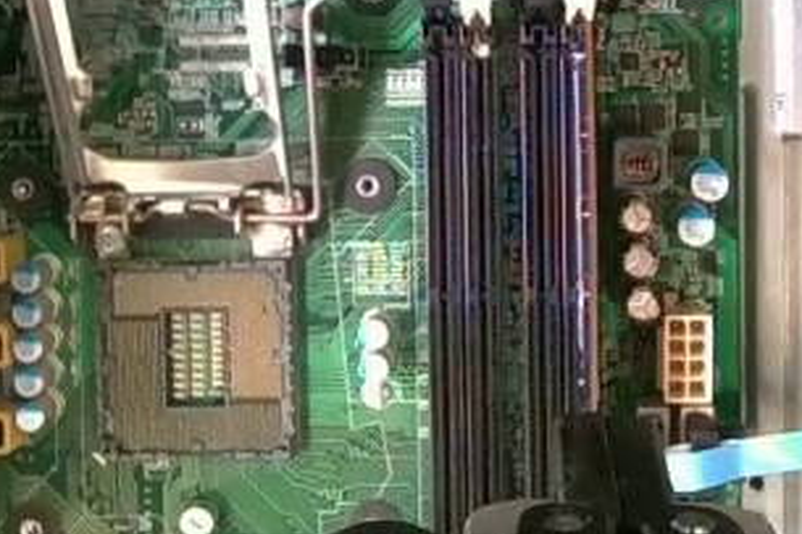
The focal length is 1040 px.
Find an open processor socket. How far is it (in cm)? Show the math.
Location: (195, 353)
Opposite edges: (103, 359), (290, 359)
Apparent span = 290 − 103 = 187 px
True span ≈ 4.0 cm
Distance = focal length × true span / apparent span = 1040 × 4.0 / 187 = 22.2 cm
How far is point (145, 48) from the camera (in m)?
0.222
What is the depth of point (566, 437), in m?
0.148
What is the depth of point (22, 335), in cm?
22.0
